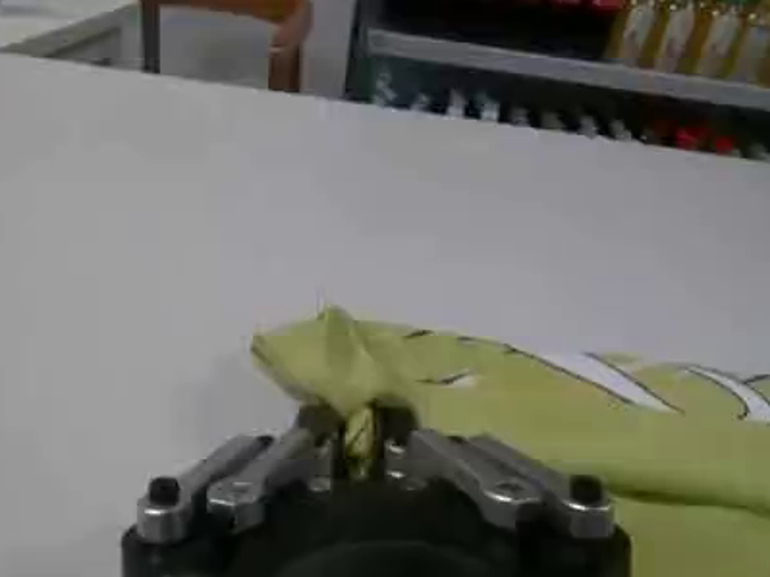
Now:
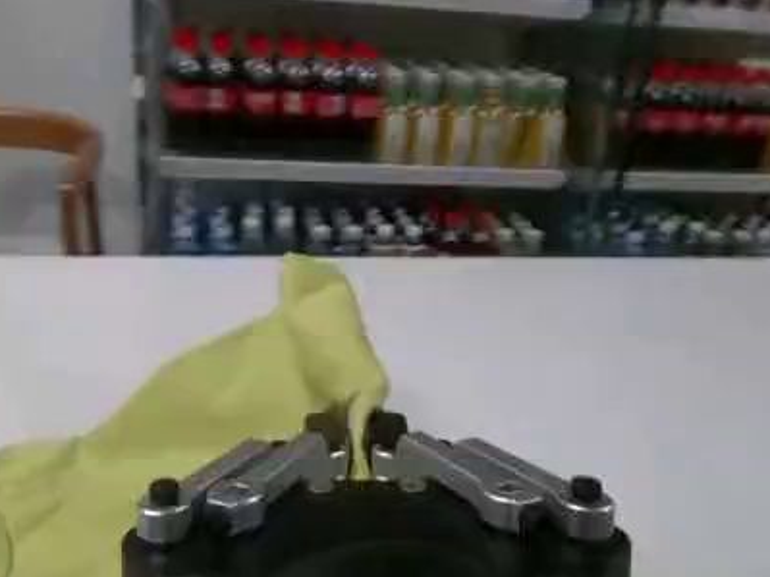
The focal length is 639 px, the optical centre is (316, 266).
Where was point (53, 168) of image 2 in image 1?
[255, 39]
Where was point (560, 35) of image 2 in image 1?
out of view
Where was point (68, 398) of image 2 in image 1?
[322, 222]
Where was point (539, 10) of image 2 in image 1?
out of view
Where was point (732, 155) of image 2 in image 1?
out of view
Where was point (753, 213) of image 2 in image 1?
out of view
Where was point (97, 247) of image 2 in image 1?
hidden
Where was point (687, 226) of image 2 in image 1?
out of view
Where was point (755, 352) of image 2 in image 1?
out of view
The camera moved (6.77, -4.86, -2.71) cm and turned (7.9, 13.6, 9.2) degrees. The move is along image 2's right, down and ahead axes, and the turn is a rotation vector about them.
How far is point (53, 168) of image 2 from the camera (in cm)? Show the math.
In image 1: (255, 39)
Lens distortion: small
With the camera's turn undone = (255, 39) rotated by (-7.9, -13.6, -9.2) degrees = (71, 149)
Disparity in y = 149 - 168 = -19 px
Pixels from centre = 149 - 266 = -117 px
Depth = (focal length * move down - pixels from centre * move ahead) / disparity = (639 * (-4.86) - (-117) * (-2.71)) / (-19) = (-3105.54 - 317.07) / (-19) = -3422.61 / (-19) = 180.1 cm
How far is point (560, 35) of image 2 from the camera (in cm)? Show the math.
In image 1: out of view, so can't triangulate
Estimated depth ~ 145.4 cm
